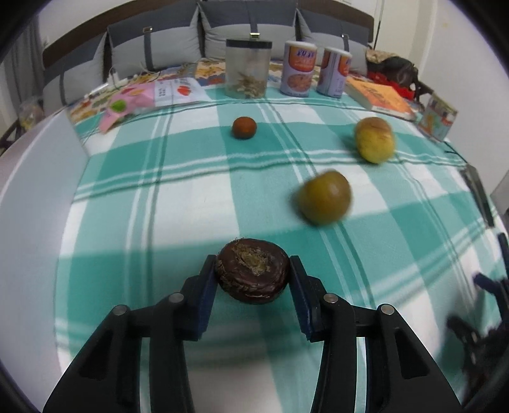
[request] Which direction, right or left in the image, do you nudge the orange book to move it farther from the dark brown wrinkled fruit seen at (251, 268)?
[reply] right
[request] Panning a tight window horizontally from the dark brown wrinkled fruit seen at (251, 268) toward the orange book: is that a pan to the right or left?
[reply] right
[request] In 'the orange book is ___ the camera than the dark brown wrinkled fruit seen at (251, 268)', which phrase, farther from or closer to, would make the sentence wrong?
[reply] closer to
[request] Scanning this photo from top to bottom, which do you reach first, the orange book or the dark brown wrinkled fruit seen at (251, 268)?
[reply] the orange book
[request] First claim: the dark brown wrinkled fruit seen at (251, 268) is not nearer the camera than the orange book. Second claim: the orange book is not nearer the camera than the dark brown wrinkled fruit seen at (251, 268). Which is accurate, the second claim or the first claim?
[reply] the second claim
